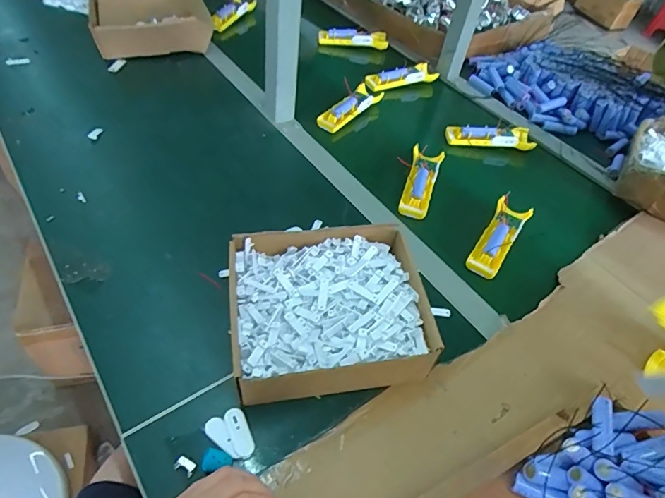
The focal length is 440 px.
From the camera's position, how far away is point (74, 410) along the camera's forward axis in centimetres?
112.8

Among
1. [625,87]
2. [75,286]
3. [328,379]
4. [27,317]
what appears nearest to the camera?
[328,379]

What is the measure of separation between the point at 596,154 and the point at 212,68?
0.76 m

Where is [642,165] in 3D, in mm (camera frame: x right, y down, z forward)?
(491, -133, 705)

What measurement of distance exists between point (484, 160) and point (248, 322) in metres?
0.57

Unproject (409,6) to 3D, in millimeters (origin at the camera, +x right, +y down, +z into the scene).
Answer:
(179, -561, 1029)

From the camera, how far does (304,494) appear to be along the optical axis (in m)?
0.41

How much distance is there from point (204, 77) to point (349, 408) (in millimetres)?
685

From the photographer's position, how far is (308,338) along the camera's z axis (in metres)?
0.47

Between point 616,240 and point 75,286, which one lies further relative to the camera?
point 616,240

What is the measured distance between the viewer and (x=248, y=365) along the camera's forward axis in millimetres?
434

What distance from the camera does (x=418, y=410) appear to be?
471mm

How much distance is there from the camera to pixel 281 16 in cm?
65.7

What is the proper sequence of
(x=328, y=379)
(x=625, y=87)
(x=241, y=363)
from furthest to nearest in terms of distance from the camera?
(x=625, y=87) > (x=328, y=379) > (x=241, y=363)

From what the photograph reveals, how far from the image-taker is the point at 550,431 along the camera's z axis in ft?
1.47

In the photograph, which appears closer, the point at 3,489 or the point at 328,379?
the point at 328,379

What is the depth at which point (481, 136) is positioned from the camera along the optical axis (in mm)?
814

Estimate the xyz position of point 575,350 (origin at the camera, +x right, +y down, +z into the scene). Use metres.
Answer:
(0.291, 0.122, 0.533)

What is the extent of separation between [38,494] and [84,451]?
10.9 centimetres

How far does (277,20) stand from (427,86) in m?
0.42

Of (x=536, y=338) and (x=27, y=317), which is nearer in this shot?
(x=536, y=338)

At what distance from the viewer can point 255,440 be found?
17.20 inches

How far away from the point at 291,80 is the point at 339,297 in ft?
1.39
